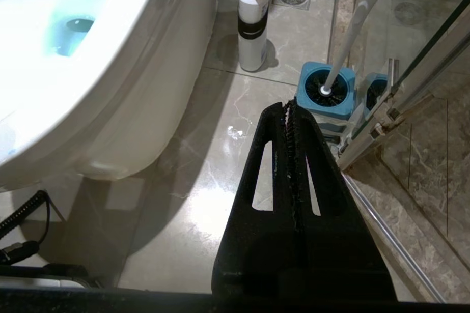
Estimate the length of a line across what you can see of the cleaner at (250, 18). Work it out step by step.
True size ≈ 5.7 cm
Edge pixels: (238, 18), (267, 18)
Size in the image = 267 − 238 = 29 px
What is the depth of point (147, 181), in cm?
70.8
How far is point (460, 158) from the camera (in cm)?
70.4
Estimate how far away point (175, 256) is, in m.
0.649
